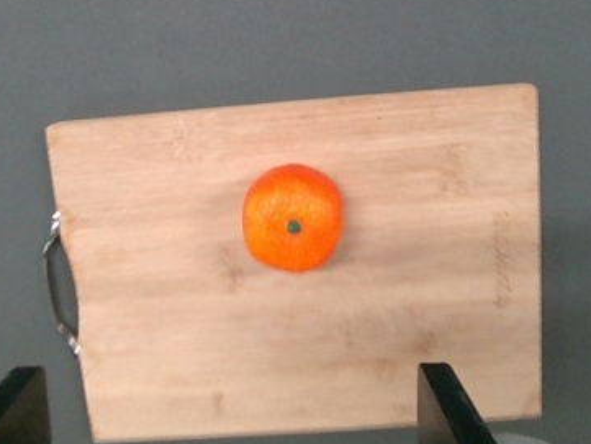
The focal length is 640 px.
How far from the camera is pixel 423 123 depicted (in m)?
0.421

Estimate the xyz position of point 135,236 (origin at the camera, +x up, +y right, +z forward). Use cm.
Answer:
(-1.0, -11.2, 44.2)

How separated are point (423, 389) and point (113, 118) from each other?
33.1 centimetres

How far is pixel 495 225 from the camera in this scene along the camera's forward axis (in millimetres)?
440

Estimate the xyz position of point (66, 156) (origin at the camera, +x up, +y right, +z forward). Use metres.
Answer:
(0.045, -0.157, 0.427)

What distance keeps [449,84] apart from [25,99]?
293 millimetres

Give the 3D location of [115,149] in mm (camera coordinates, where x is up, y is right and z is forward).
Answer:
(49, -123, 426)

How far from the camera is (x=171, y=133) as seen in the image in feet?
1.389

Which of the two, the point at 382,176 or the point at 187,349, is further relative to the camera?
the point at 187,349

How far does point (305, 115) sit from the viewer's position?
420 mm

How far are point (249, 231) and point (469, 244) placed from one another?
157mm

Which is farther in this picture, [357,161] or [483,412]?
[483,412]

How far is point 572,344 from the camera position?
0.477m

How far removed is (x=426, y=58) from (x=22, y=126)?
0.934ft

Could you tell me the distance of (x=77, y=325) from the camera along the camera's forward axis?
470mm

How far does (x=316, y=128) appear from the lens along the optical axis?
42.2 centimetres

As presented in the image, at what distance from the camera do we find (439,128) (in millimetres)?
422

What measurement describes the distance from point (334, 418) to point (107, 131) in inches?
10.38

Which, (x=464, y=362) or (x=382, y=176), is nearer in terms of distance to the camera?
(x=382, y=176)

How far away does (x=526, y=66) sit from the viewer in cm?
42.5

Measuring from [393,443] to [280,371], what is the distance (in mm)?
107
